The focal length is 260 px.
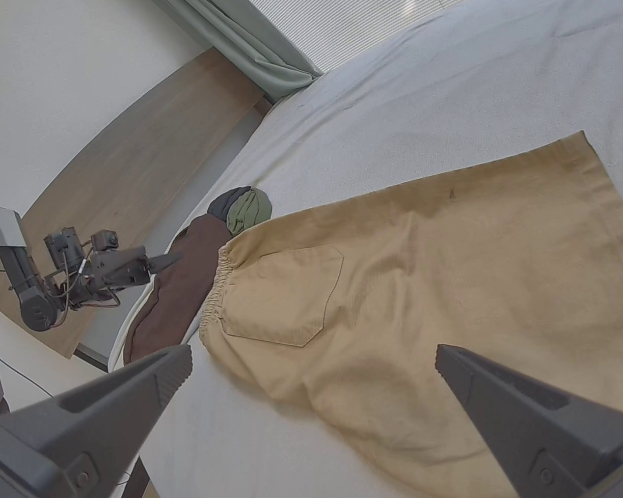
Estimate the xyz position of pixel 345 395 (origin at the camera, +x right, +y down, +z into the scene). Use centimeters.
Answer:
(2.5, 11.3, 19.0)

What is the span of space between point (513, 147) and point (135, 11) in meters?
1.61

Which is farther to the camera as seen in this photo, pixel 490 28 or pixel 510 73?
pixel 490 28

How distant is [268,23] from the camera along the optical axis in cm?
92.9

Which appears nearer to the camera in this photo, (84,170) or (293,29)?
(84,170)

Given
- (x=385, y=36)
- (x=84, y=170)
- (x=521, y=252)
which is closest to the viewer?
(x=521, y=252)

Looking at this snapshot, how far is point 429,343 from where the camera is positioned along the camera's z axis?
192 mm

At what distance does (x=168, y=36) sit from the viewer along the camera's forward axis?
956 millimetres

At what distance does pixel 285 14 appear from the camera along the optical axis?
0.95 m

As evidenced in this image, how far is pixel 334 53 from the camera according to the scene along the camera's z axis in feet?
3.53

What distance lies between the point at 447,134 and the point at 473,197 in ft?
0.45

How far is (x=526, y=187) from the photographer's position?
18.4cm

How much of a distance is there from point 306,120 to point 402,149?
46.8cm

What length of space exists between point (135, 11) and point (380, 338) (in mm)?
1639

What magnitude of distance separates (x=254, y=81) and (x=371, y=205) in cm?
122.9

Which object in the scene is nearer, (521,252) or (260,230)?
(521,252)

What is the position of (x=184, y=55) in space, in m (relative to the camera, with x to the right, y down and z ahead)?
(-0.642, -0.942, 1.022)

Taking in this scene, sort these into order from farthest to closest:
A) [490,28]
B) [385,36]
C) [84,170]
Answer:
[385,36] > [84,170] > [490,28]

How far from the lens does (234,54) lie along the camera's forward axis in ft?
3.38

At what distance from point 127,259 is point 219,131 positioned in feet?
3.18

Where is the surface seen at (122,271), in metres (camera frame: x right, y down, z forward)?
(-0.273, 0.038, 0.336)

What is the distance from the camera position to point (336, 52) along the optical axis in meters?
1.07

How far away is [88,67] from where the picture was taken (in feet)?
2.38
